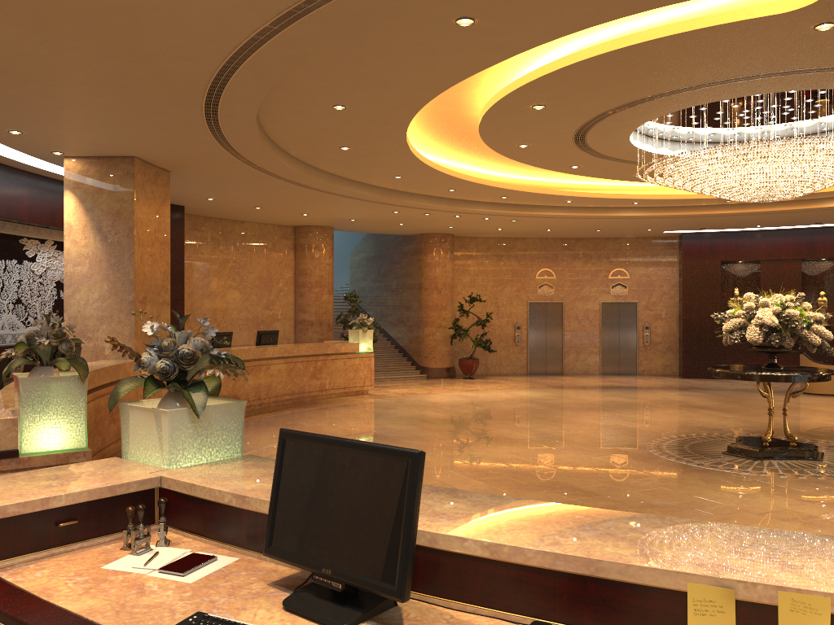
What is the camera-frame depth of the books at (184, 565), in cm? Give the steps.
Edge pixels: (158, 570), (216, 557)
Physical size parallel to the image plane: about 20.6 cm
Apparent size = sqrt((216 - 158)^2 + (570 - 557)^2) = 59 px
Focal length: about 720 px
Depth = focal length * physical size / apparent size = 720 * 20.6 / 59 = 251.4 cm
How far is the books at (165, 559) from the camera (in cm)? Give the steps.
Edge pixels: (132, 566), (191, 552)
Physical size parallel to the image plane: about 21.3 cm
Apparent size = sqrt((191 - 132)^2 + (566 - 552)^2) = 61 px
Depth = focal length * physical size / apparent size = 720 * 21.3 / 61 = 251.4 cm
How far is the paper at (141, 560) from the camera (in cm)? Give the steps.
Edge pixels: (110, 569), (186, 549)
Physical size parallel to the image plane: about 27.8 cm
Apparent size = sqrt((186 - 110)^2 + (569 - 549)^2) = 79 px
Depth = focal length * physical size / apparent size = 720 * 27.8 / 79 = 253.4 cm
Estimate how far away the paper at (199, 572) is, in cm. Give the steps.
Edge pixels: (158, 577), (237, 557)
Physical size parallel to the image plane: about 28.0 cm
Apparent size = sqrt((237 - 158)^2 + (577 - 557)^2) = 81 px
Depth = focal length * physical size / apparent size = 720 * 28.0 / 81 = 248.9 cm
